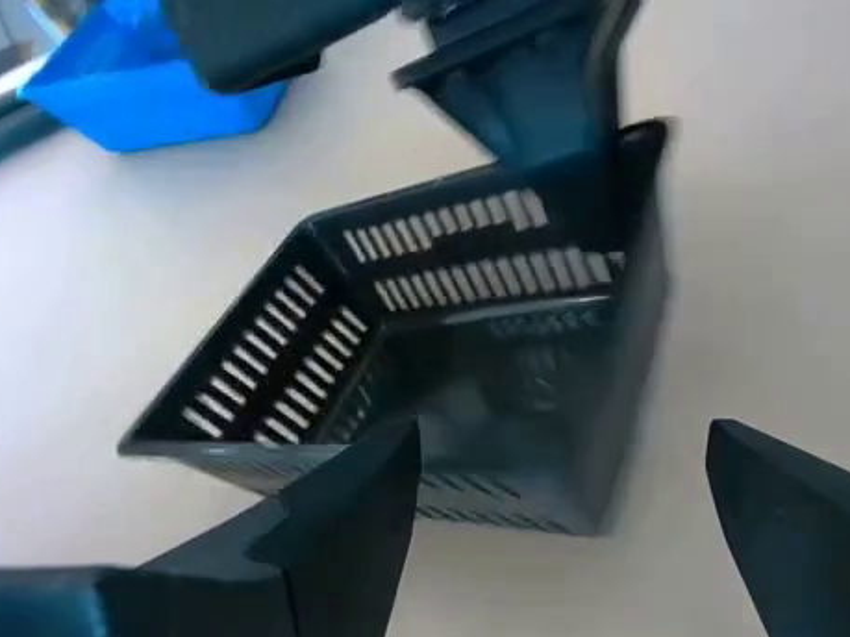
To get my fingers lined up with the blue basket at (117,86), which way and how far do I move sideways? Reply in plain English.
To be in line with the blue basket at (117,86), the fingertips should slide 25.0 cm to the left.
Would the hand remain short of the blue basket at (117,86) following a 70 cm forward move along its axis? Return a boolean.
false
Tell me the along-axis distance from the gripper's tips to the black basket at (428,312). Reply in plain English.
To be level with the black basket at (428,312), the gripper must still advance 14.2 cm.
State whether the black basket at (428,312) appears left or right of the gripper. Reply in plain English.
The black basket at (428,312) lies to the gripper's left.
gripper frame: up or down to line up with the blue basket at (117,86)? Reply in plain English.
To aim directly at the blue basket at (117,86), the end effector must shift, in its own frame, up.
